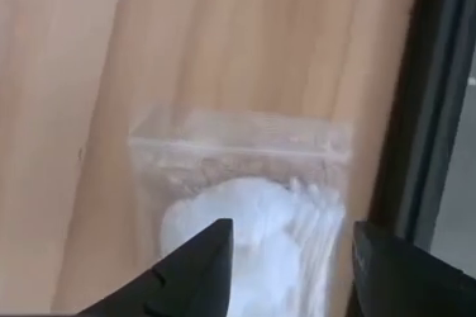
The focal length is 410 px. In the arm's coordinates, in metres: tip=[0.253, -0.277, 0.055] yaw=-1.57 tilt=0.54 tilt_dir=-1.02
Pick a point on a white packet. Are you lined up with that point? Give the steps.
White packet: at (247, 250)
Spot straight below the gripper: (223, 201)
Error right in the picture ≈ 0.010 m
Error up in the picture ≈ -0.021 m
Picture right, in the arm's axes = (cos(yaw), sin(yaw)) = (cos(-1.57), sin(-1.57)) = (0.001, -1.000)
Picture up, in the arm's axes = (-sin(yaw), cos(yaw)) = (1.000, 0.001)
Move = error right * picture right + error up * picture up = 0.010 * (0.001, -1.000) + (-0.021) * (1.000, 0.001) = (-0.021, -0.010) m
New position = tip + move = (0.253, -0.277) + (-0.021, -0.010) = (0.232, -0.287) m
Length of the move = sqrt((-0.021)^2 + (-0.010)^2) = 0.023 m
Lined up (within 0.02 m)? 0.023 >= 0.02, so no
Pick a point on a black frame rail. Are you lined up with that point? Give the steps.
Black frame rail: at (436, 124)
Spot straight below the gripper: (223, 201)
Error right in the picture ≈ 0.100 m
Error up in the picture ≈ 0.030 m
Picture right, in the arm's axes = (cos(yaw), sin(yaw)) = (cos(-1.57), sin(-1.57)) = (0.001, -1.000)
Picture up, in the arm's axes = (-sin(yaw), cos(yaw)) = (1.000, 0.001)
Move = error right * picture right + error up * picture up = 0.100 * (0.001, -1.000) + 0.030 * (1.000, 0.001) = (0.030, -0.100) m
New position = tip + move = (0.253, -0.277) + (0.030, -0.100) = (0.283, -0.377) m
Length of the move = sqrt(0.030^2 + (-0.100)^2) = 0.104 m
Lined up (within 0.02 m)? 0.104 >= 0.02, so no
